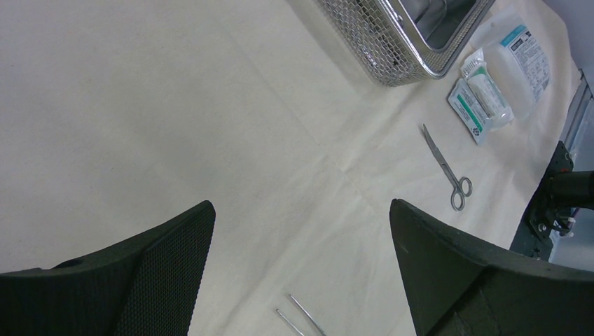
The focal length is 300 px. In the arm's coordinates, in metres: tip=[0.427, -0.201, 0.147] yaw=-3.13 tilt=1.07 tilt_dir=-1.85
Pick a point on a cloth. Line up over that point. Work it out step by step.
Cloth: at (182, 101)
Where the gripper would land: (234, 207)
Gap right in the image ≈ -0.047 m
Gap up in the image ≈ 0.084 m
Image right, in the arm's axes = (cos(yaw), sin(yaw)) = (cos(-3.13), sin(-3.13)) = (-1.000, -0.012)
Image up, in the arm's axes = (-sin(yaw), cos(yaw)) = (0.012, -1.000)
Move = gap right × image right + gap up × image up = -0.047 × (-1.000, -0.012) + 0.084 × (0.012, -1.000) = (0.048, -0.083) m
New position = tip + move = (0.427, -0.201) + (0.048, -0.083) = (0.475, -0.284) m
Length of the move = √(0.048² + (-0.083)²) = 0.096 m
Lined up before moving (within 0.02 m)? 0.096 ≥ 0.02, so no
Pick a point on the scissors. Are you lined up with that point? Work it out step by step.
Scissors: at (457, 182)
Where the gripper would land: (234, 207)
Gap right in the image ≈ 0.309 m
Gap up in the image ≈ 0.034 m
Image right, in the arm's axes = (cos(yaw), sin(yaw)) = (cos(-3.13), sin(-3.13)) = (-1.000, -0.012)
Image up, in the arm's axes = (-sin(yaw), cos(yaw)) = (0.012, -1.000)
Move = gap right × image right + gap up × image up = 0.309 × (-1.000, -0.012) + 0.034 × (0.012, -1.000) = (-0.309, -0.038) m
New position = tip + move = (0.427, -0.201) + (-0.309, -0.038) = (0.118, -0.239) m
Length of the move = √((-0.309)² + (-0.038)²) = 0.311 m
Lined up (within 0.02 m)? 0.311 ≥ 0.02, so no
